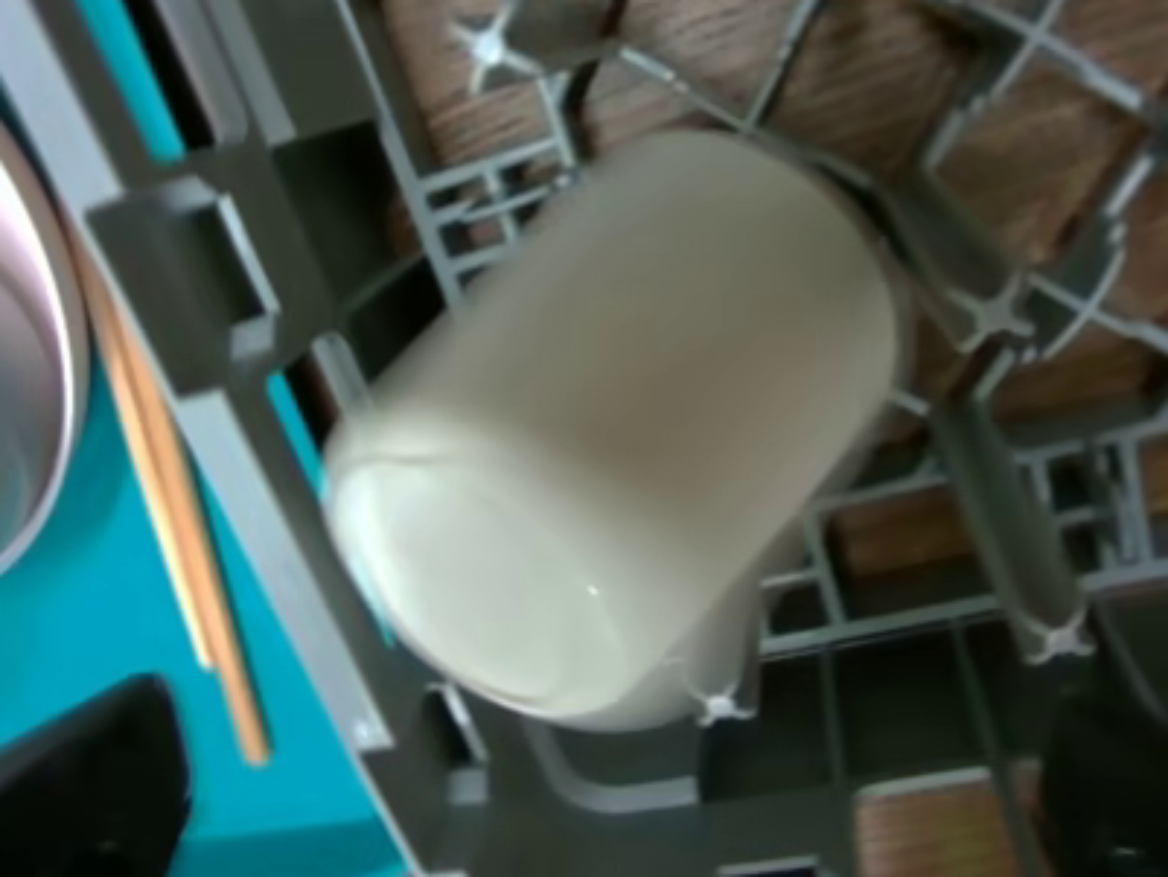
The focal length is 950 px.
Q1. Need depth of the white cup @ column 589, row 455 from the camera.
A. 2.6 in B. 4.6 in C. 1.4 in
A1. B

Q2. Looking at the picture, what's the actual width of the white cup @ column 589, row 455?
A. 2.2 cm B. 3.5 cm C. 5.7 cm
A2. C

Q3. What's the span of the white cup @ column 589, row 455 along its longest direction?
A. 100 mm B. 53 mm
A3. A

